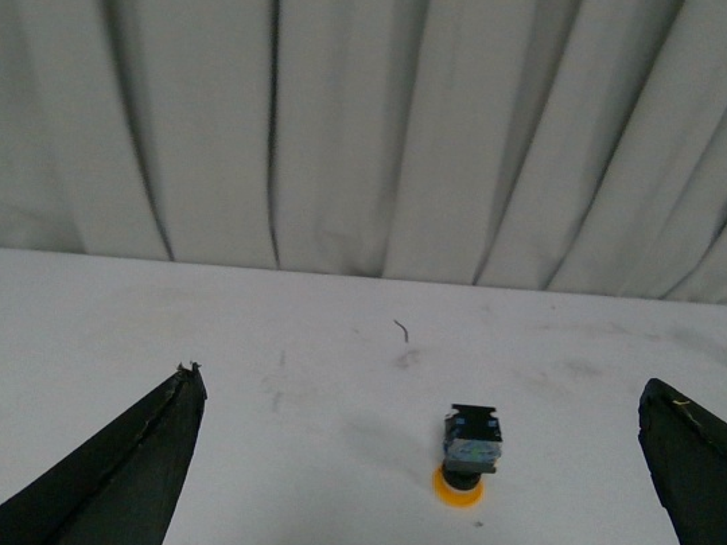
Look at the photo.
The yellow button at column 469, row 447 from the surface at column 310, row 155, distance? 0.301 m
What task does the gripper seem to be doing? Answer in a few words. Reaching for the small object
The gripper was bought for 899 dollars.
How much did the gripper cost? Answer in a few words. 899 dollars
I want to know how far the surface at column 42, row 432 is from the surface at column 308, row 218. 0.304 m
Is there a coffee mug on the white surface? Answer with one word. No
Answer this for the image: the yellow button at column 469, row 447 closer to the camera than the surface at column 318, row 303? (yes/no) yes
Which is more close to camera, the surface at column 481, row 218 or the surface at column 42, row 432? the surface at column 42, row 432
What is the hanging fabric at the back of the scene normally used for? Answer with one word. Covering
